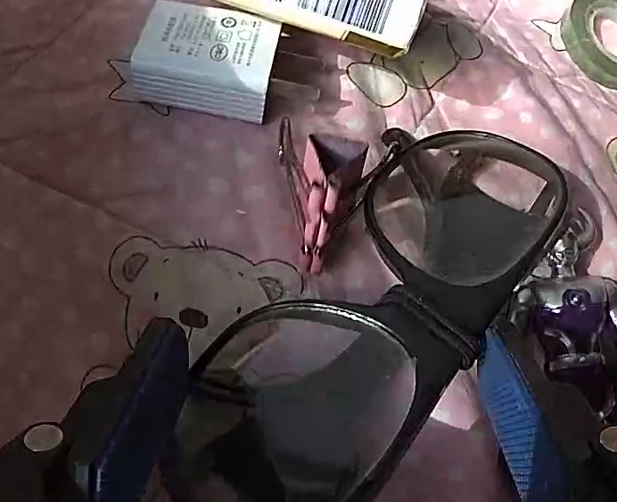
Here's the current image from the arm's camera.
Am I right that the spot at pixel 588,61 is closer to the camera than the spot at pixel 612,380, or not? Yes or no?
Answer: No.
which is deeper the spot at pixel 218,78 or the spot at pixel 423,352
Answer: Of the pair the spot at pixel 218,78 and the spot at pixel 423,352, the one farther out is the spot at pixel 218,78.
How far is the spot at pixel 498,233 from where the picture was taken?
Answer: From the lens, the spot at pixel 498,233 is about 14.1 centimetres away.
Which of these two is further from the camera: the spot at pixel 599,202, the spot at pixel 105,462?
Answer: As for the spot at pixel 599,202 and the spot at pixel 105,462, the farther away is the spot at pixel 599,202.
